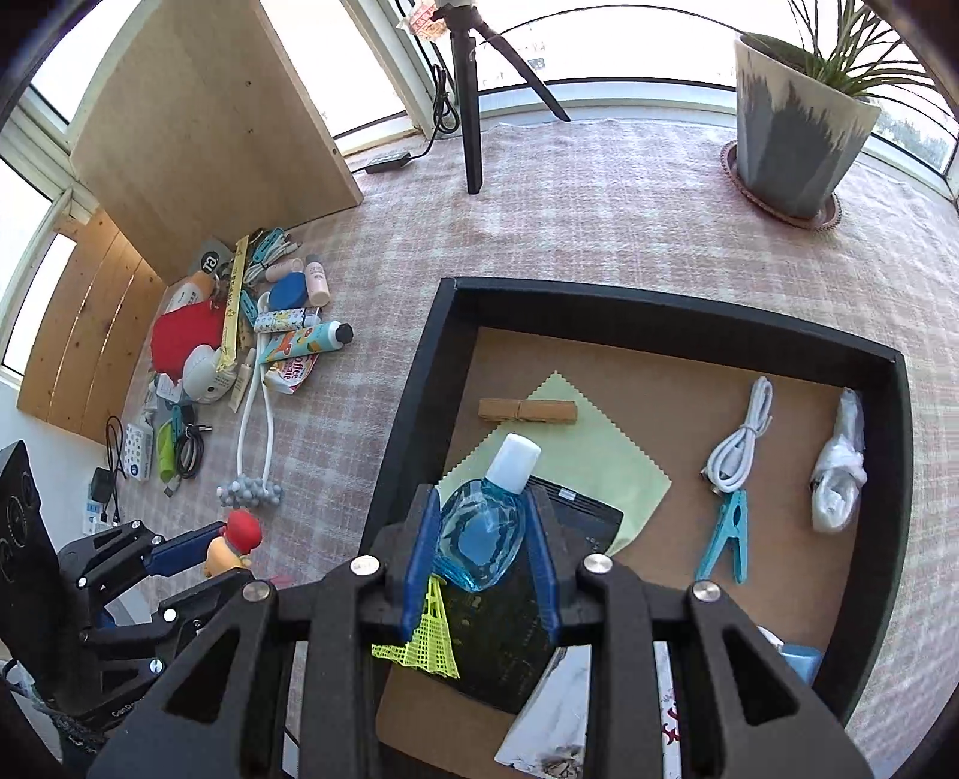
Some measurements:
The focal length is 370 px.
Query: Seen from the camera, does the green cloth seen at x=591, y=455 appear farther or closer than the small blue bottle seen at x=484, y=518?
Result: Farther
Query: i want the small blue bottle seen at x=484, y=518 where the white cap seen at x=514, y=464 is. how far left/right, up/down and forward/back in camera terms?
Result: 1.0 centimetres right, 1.8 centimetres up and 0.0 centimetres forward
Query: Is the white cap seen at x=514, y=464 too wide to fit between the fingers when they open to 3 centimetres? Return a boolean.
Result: False
